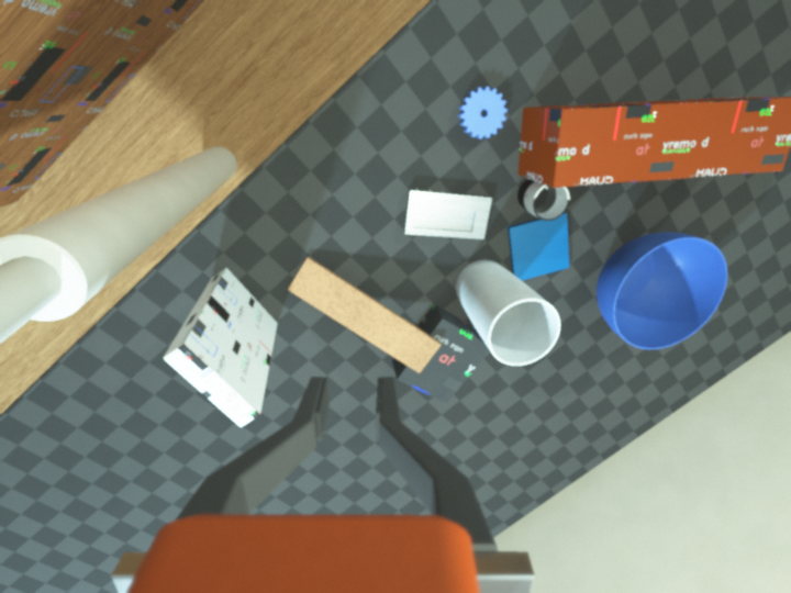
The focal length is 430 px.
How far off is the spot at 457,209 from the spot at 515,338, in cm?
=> 15.3 centimetres.
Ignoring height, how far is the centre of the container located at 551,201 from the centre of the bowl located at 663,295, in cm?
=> 17.6 centimetres.
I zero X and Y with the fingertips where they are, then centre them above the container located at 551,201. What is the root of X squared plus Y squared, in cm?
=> 22.4 centimetres.
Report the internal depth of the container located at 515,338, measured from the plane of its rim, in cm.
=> 11.9 centimetres.
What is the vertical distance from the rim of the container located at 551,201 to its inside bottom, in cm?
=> 4.0 centimetres.
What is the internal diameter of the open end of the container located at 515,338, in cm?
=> 6.8 centimetres.
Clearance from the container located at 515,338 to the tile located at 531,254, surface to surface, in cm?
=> 0.8 centimetres.
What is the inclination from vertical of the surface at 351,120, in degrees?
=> 90°.
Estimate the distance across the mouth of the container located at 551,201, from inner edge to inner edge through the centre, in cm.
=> 3.6 centimetres.
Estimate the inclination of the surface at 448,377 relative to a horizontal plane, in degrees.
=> 0°.
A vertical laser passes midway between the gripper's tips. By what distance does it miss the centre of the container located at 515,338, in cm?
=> 20.3 centimetres.
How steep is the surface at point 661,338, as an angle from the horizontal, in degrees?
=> 86°.
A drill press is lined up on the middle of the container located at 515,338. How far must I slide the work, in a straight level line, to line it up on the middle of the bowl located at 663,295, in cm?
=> 19.3 centimetres.
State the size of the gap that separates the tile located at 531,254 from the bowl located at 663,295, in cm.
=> 3.5 centimetres.
